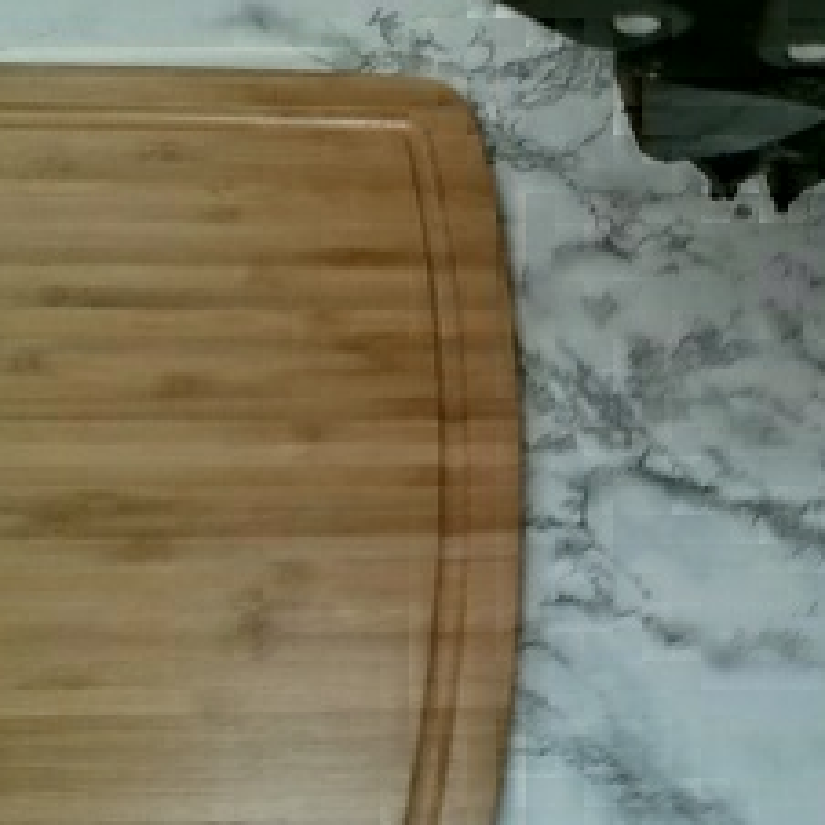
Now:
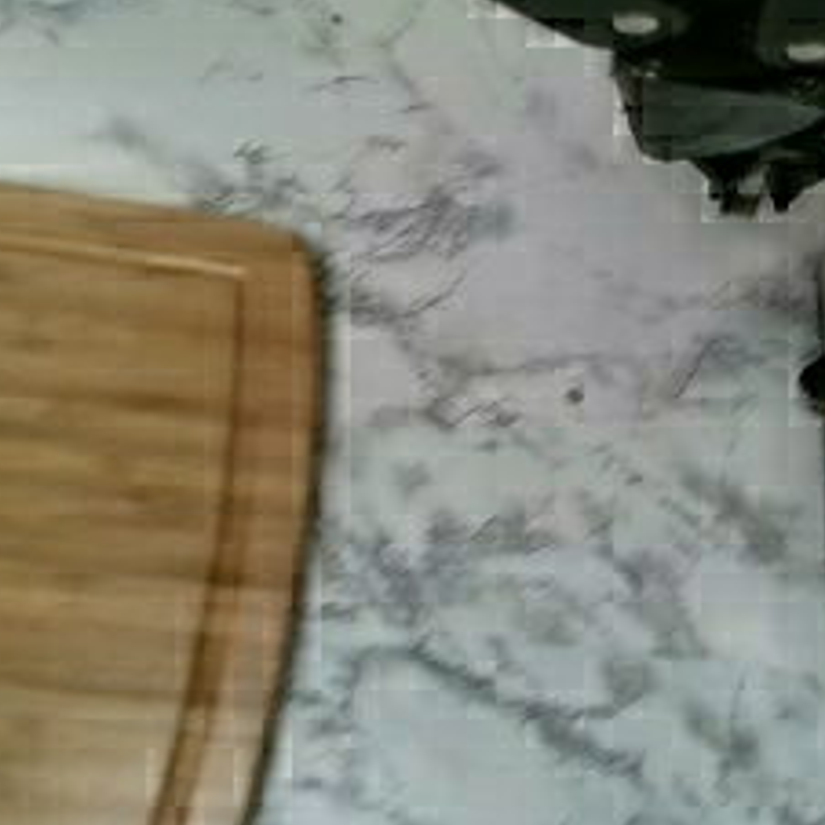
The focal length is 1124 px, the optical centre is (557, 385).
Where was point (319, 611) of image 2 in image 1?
[539, 442]
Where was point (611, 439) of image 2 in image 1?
[786, 248]
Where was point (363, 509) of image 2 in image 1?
[560, 342]
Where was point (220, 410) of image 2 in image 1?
[416, 257]
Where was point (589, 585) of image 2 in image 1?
[793, 387]
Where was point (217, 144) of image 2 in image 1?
[349, 14]
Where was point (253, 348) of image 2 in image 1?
[433, 196]
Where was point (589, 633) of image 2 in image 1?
[801, 431]
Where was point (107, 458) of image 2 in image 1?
[316, 314]
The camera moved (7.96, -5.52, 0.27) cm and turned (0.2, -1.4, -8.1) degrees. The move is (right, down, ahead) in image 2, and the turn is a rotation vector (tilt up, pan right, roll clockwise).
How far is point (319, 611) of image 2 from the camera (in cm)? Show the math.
Same point in image 1: (539, 442)
Lens distortion: small
With the camera's turn undone = (539, 442) rotated by (-0.2, 1.4, 8.1) degrees = (558, 445)
Parallax in x = 558 - 319 = 239 px
Pixels from centre = 558 - 557 = 1 px
Depth = (focal length * move right - pixels from centre * move ahead) / parallax = (1124 * 7.96 - 1 * 0.27) / 239 = (8947.04 - 0.27) / 239 = 8946.77 / 239 = 37.4 cm
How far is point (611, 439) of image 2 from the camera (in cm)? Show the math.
Same point in image 1: (786, 248)
Lens distortion: small
With the camera's turn undone = (786, 248) rotated by (-0.2, 1.4, 8.1) degrees = (831, 287)
Parallax in x = 831 - 611 = 220 px
Pixels from centre = 831 - 557 = 274 px
Depth = (focal length * move right - pixels from centre * move ahead) / parallax = (1124 * 7.96 - 274 * 0.27) / 220 = (8947.04 - 73.98) / 220 = 8873.06 / 220 = 40.3 cm
